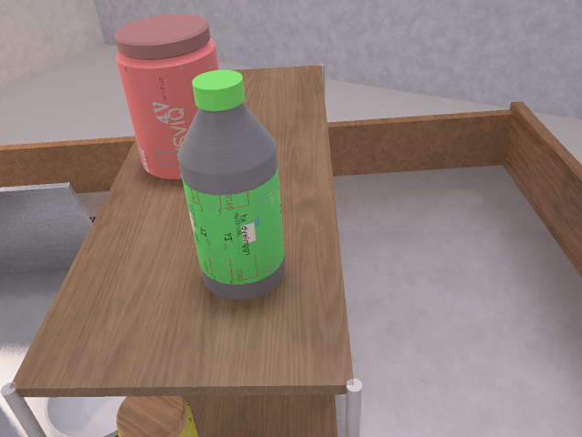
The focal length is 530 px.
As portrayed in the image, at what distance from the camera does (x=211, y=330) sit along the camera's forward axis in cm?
35.4

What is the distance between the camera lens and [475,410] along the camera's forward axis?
0.628 m

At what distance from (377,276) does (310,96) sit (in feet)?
1.025

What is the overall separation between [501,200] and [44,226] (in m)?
0.769

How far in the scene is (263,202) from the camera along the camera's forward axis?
335mm

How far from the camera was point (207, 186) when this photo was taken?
319mm

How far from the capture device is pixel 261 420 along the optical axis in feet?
2.026

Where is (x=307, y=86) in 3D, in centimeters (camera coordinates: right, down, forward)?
(2.1, -16.8, 67.2)

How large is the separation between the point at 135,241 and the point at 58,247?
448mm

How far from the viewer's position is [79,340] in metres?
0.351

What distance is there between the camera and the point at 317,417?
2.027 ft

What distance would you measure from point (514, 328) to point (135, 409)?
51.2cm

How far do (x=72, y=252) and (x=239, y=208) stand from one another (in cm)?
59.5

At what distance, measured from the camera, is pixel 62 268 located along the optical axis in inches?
33.92

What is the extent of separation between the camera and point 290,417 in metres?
0.619

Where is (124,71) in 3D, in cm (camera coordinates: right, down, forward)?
(-14.4, -12.7, 44.9)

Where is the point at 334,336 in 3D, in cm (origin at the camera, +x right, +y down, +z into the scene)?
(2.8, 7.7, 34.5)

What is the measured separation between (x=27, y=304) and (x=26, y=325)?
46 mm
